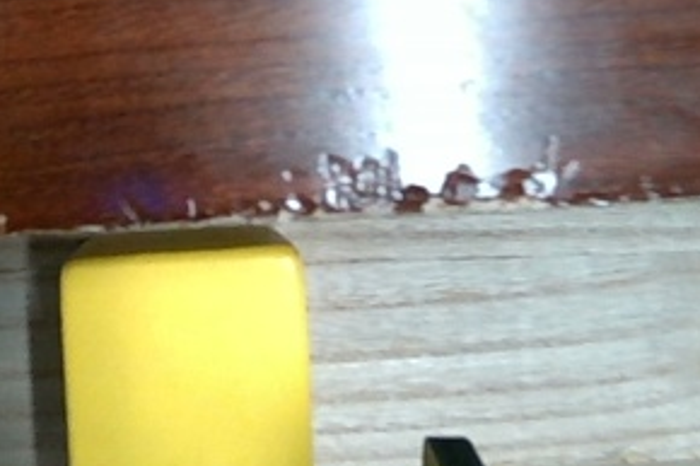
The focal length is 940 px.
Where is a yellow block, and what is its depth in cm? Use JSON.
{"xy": [189, 319], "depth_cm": 18.7}
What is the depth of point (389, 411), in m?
0.238
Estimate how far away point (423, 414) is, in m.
0.239
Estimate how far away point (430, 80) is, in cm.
15.4
